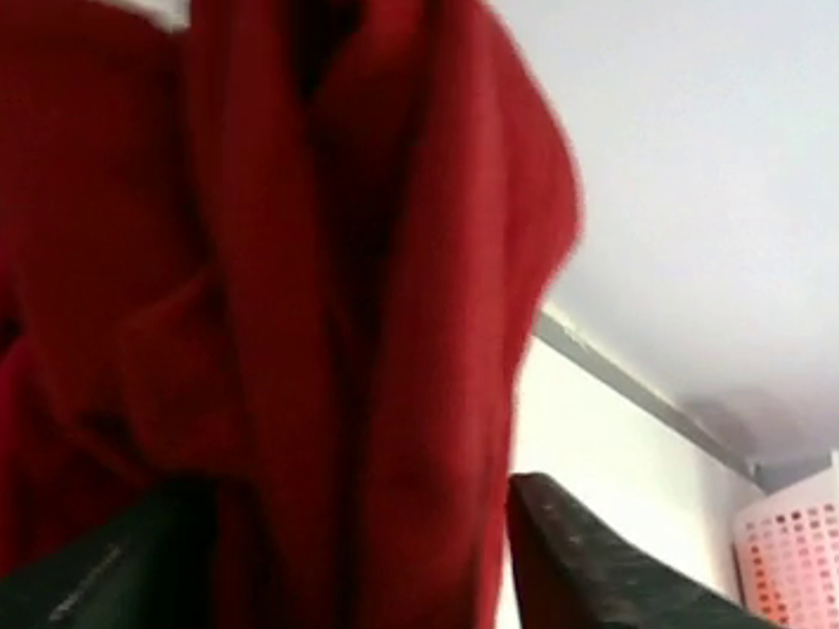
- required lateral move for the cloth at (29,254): left
